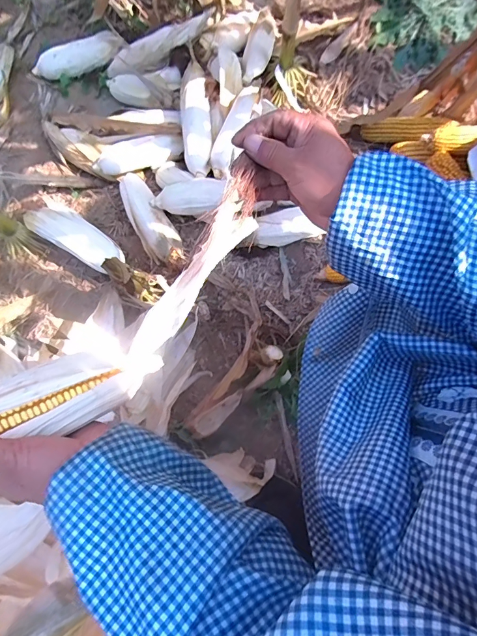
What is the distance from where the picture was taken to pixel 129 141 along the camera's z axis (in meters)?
0.818

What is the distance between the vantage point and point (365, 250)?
30.0 cm

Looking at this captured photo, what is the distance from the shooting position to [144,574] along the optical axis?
239 mm

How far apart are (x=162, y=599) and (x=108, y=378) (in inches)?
6.78

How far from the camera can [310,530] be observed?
34.3cm

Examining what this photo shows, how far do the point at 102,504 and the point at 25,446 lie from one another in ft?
0.238

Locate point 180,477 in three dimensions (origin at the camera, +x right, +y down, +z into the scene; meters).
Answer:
(-0.049, 0.135, 0.312)

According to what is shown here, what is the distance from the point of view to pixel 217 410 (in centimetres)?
68.0

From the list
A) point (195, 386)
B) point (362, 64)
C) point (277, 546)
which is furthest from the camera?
point (362, 64)

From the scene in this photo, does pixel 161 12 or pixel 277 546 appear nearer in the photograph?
pixel 277 546

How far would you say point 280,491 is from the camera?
0.671 meters

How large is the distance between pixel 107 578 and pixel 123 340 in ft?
1.574

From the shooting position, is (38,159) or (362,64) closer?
(38,159)

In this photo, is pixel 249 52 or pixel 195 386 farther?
pixel 249 52

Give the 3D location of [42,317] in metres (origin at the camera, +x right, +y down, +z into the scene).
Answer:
(-0.403, -0.001, 0.759)

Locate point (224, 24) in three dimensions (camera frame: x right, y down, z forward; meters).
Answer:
(-0.031, -0.657, 0.827)

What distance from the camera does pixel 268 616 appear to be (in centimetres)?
24.0

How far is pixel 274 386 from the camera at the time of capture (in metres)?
0.736

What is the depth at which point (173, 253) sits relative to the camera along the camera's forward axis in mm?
764

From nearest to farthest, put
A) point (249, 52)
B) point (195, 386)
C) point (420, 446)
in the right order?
point (420, 446) → point (195, 386) → point (249, 52)

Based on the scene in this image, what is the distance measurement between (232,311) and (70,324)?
332 millimetres

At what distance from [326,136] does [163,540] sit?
0.324 metres

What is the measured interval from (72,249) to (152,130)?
12.84 inches
